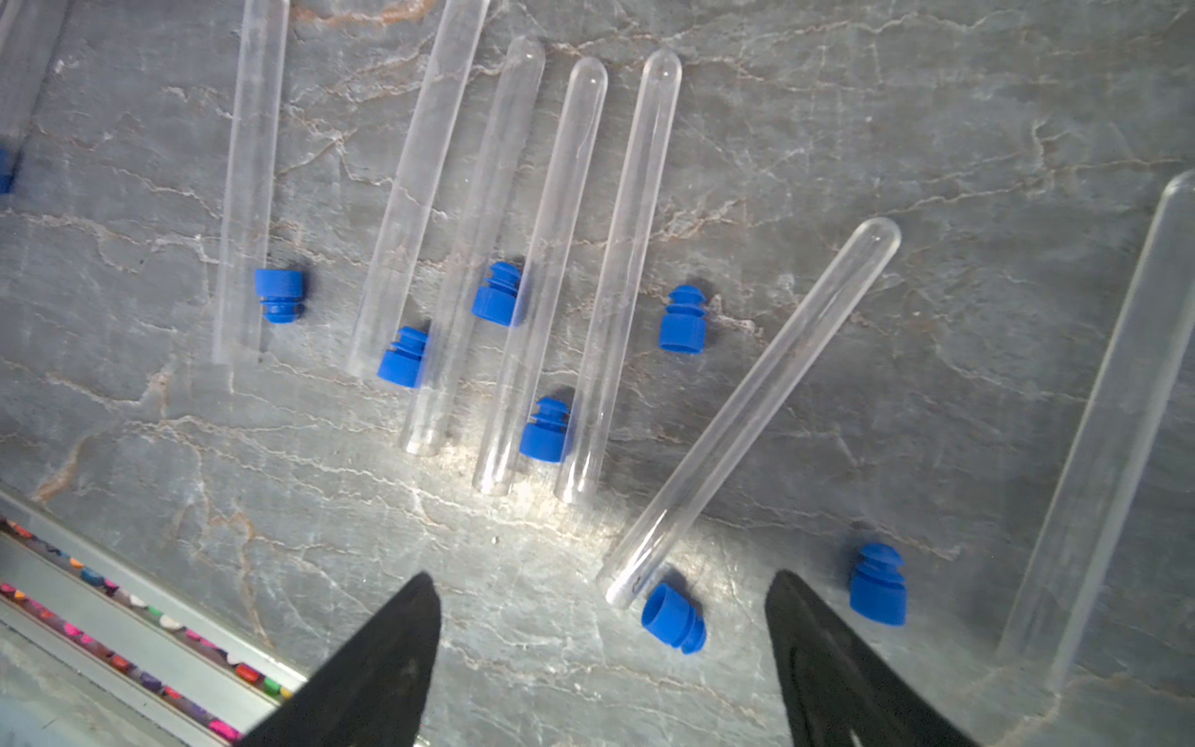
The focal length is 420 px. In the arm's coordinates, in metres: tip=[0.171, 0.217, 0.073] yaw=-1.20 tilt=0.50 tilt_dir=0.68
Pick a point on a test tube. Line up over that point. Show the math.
Test tube: pixel (529, 333)
Spot straight below the gripper: (630, 510)
Gap right in the picture: about -0.039 m
Gap up in the picture: about 0.061 m
Picture right, in the arm's axes = (cos(yaw), sin(yaw)) = (cos(-1.20), sin(-1.20)) = (0.362, -0.932)
Picture up, in the arm's axes = (-sin(yaw), cos(yaw)) = (0.932, 0.362)
Move = gap right * picture right + gap up * picture up = -0.039 * (0.362, -0.932) + 0.061 * (0.932, 0.362) = (0.043, 0.058) m
Goal = tip + move = (0.171, 0.217) + (0.043, 0.058) = (0.214, 0.275) m
Length of the move = sqrt(0.043^2 + 0.058^2) = 0.072 m
Lined up before moving (within 0.02 m)? 0.072 >= 0.02, so no
